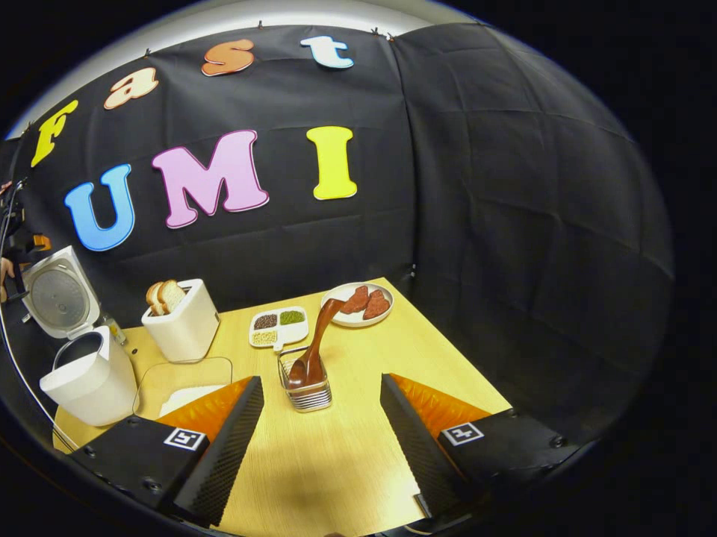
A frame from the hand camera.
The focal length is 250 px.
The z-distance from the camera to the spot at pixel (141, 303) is 0.591 m.
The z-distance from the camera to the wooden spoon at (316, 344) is 0.378 m.
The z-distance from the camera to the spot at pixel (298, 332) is 0.555 m.
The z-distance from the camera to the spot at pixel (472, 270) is 0.815 m.
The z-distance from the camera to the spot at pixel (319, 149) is 0.710 m.
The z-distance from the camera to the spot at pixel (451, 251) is 0.879 m.
